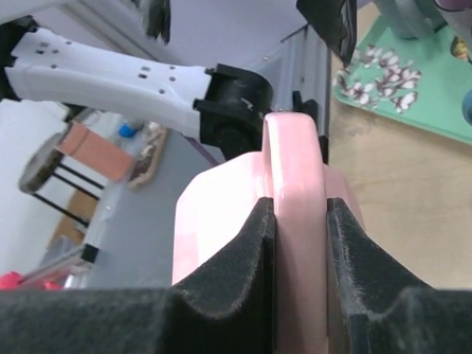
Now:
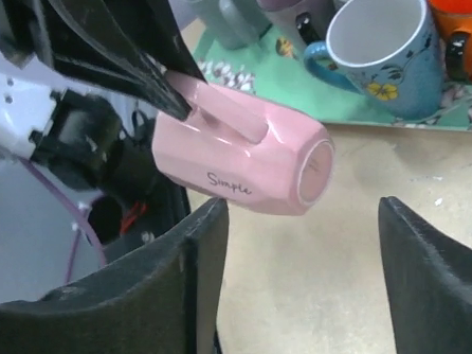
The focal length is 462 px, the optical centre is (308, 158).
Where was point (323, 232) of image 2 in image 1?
[453, 276]
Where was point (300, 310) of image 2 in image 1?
hidden
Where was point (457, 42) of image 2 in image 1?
out of view
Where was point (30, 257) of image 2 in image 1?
hidden
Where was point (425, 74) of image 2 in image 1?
out of view
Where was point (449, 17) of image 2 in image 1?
out of view
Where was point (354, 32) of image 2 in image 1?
out of view
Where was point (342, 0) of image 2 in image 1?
out of view
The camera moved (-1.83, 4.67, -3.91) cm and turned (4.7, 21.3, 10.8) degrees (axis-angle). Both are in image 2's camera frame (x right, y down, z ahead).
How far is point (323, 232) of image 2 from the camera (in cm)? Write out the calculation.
Same point in image 1: (453, 276)
Lens distortion: small
Corrected for the turn = (453, 276) rotated by (-4.7, -21.3, -10.8) degrees = (301, 297)
Disparity in y = 297 - 232 = 65 px
Pixels from centre = 297 - 158 = 139 px
Depth = (focal length · move down - pixels from centre · move ahead) / disparity = (462 · 4.67 - 139 · (-3.91)) / 65 = (2157.54 - (-543.49)) / 65 = 2701.03 / 65 = 41.6 cm
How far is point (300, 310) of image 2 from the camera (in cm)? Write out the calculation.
Same point in image 1: hidden, so can't triangulate
Estimated depth ≈ 39.0 cm
